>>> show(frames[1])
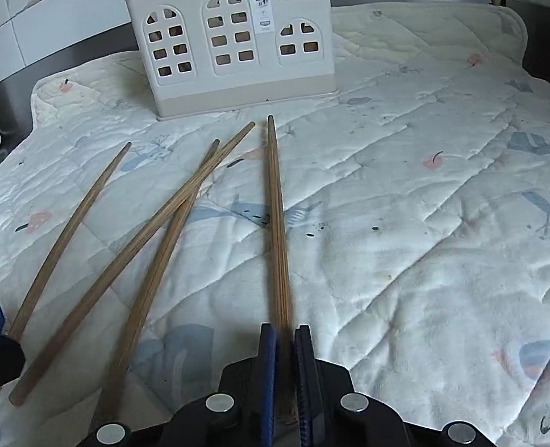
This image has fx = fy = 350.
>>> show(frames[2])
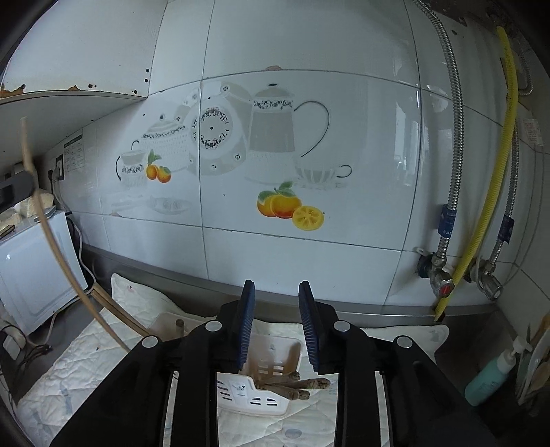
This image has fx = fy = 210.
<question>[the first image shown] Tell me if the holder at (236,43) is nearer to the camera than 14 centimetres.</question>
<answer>nope</answer>
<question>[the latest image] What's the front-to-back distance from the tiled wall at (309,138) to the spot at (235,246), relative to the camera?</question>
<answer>around 8.6 centimetres</answer>
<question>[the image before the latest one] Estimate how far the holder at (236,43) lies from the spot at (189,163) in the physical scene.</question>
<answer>around 13.3 centimetres</answer>
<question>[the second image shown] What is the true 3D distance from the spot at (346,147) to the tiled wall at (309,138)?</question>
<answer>around 5.2 centimetres</answer>
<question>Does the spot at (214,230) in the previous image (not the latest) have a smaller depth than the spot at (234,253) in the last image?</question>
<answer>yep</answer>
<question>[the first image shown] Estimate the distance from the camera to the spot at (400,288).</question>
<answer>around 13.8 centimetres</answer>
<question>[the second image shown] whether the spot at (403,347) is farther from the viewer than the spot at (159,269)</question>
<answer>nope</answer>
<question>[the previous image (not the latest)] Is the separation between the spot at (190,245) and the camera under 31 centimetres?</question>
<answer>yep</answer>
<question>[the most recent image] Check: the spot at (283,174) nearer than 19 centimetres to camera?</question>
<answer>nope</answer>
